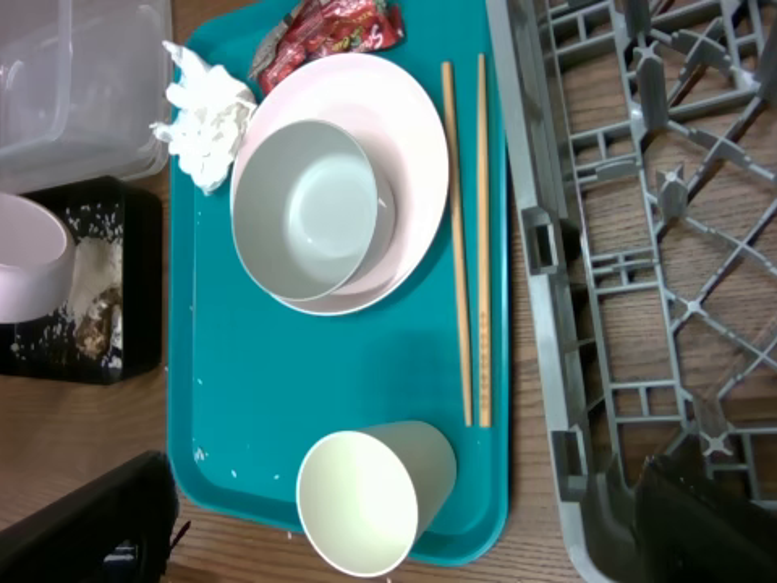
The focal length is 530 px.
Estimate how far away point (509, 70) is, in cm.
23.3
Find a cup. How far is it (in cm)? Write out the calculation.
Location: (377, 476)
Edge pixels: (315, 445), (426, 529)
Apparent size = sqrt((426 - 315)^2 + (529 - 445)^2) = 139 px
True size ≈ 7.5 cm
Distance from the camera = focal length * true size / apparent size = 530 * 7.5 / 139 = 28.6 cm
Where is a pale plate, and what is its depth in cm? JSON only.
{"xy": [355, 91], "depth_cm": 37.4}
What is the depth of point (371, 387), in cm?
37.4
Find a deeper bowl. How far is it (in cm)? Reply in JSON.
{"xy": [313, 208], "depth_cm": 39.3}
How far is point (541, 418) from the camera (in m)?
0.321
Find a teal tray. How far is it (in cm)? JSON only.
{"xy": [284, 378], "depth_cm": 41.2}
